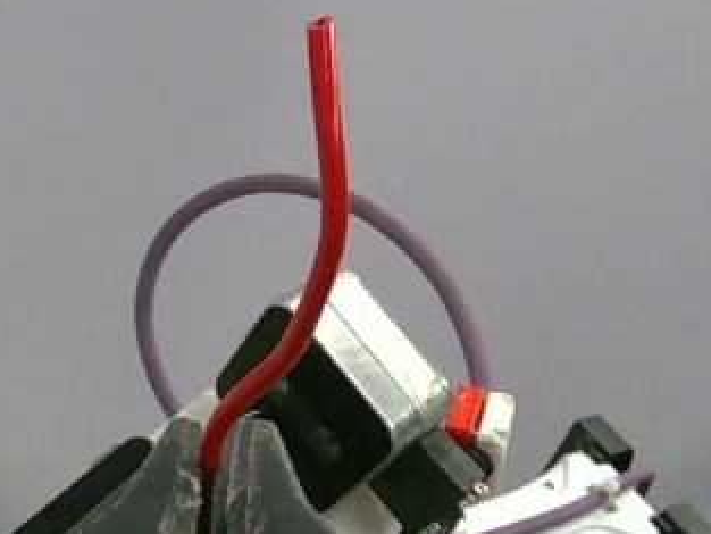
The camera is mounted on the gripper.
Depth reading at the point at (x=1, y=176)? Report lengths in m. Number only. 0.75
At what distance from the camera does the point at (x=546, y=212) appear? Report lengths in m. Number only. 0.75
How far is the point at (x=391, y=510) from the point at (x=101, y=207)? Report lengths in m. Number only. 0.58
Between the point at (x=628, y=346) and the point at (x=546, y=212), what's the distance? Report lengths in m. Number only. 0.12
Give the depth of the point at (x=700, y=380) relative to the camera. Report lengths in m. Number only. 0.77
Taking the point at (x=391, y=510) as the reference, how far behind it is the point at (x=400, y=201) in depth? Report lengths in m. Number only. 0.53
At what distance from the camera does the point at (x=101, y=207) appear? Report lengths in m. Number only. 0.75
